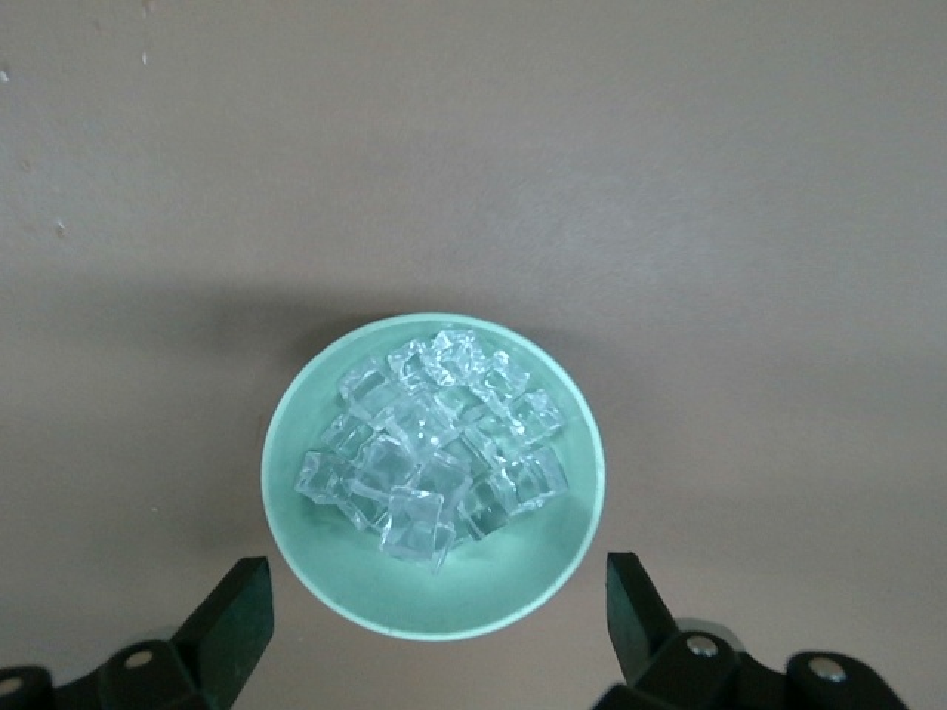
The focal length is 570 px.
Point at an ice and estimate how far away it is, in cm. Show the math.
Position in the image: (346, 432)
Edges: (335, 450), (360, 418)
Apparent span = √((360 - 335)² + (450 - 418)²) = 41 px
Physical span ≈ 1.7 cm
Distance = focal length × physical span / apparent span = 570 × 1.7 / 41 = 23.6 cm
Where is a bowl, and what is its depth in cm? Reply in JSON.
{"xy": [494, 580], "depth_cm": 24.7}
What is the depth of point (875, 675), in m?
0.096
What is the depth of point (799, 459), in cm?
27.8
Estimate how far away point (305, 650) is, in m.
0.286
